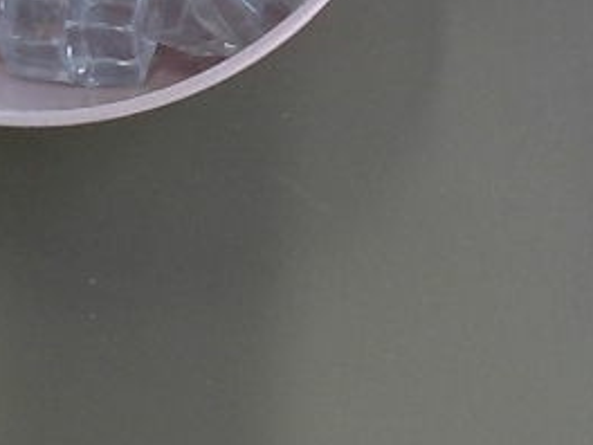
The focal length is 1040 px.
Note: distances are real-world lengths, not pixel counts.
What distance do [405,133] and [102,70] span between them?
0.101 m

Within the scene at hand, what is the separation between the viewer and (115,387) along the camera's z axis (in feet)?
1.179

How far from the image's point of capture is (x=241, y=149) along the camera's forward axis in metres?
0.353

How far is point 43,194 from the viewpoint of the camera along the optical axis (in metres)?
0.362

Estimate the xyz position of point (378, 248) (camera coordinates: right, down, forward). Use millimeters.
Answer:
(27, 9, 347)

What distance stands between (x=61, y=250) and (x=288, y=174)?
0.263 feet

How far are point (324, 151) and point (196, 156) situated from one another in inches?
1.69

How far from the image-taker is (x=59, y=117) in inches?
10.27

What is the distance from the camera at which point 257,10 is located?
0.282 meters

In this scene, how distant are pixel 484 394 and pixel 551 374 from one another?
23 millimetres

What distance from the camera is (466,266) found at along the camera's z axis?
344 mm

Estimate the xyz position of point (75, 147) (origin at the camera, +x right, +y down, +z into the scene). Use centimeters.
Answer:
(-7.4, -2.5, 36.1)

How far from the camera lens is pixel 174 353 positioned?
0.357m

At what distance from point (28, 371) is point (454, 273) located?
0.147 meters

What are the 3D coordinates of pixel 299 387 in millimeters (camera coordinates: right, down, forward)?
(1, 55, 351)

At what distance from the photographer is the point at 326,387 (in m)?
0.350

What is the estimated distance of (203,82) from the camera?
0.257 m

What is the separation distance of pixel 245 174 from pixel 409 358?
8.3cm
